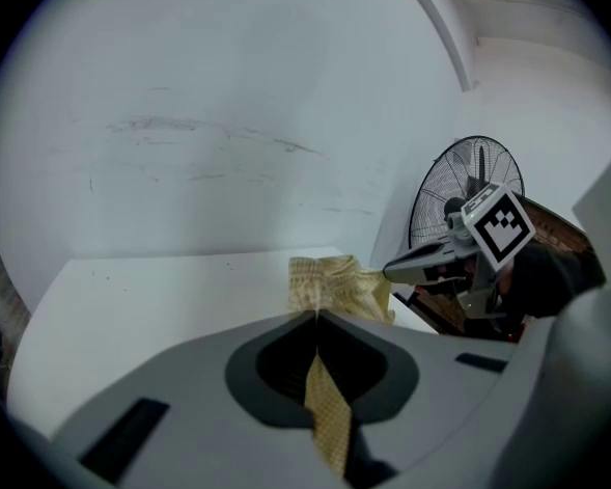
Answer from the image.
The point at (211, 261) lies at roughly 35.1 cm from the camera.
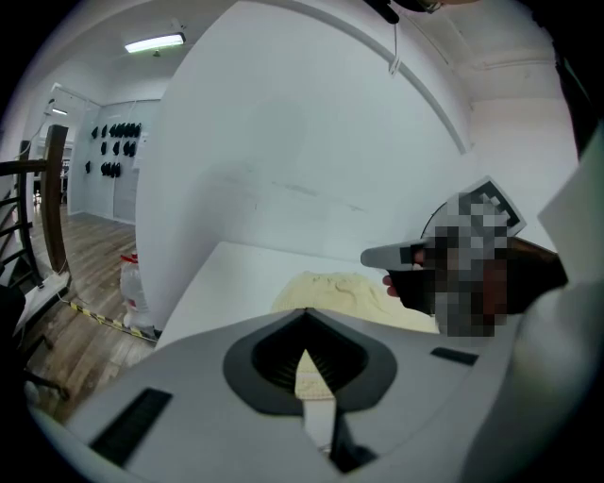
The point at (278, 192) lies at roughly 57.4 cm from the camera.
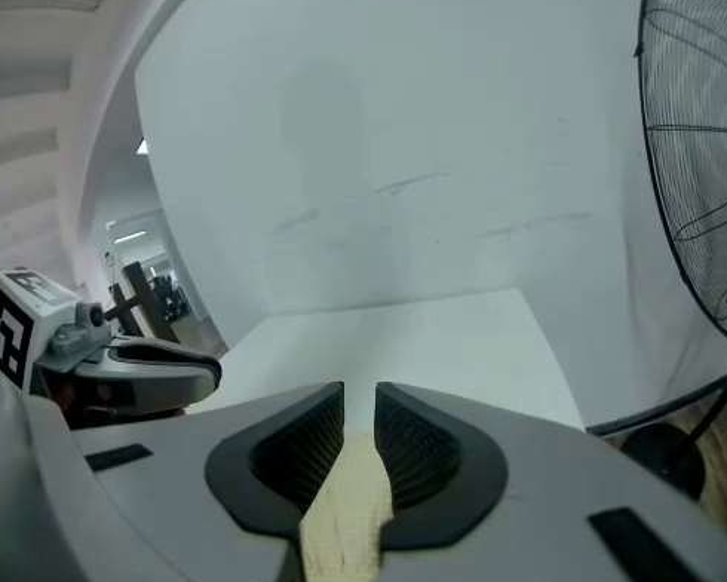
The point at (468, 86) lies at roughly 33.1 cm from the camera.
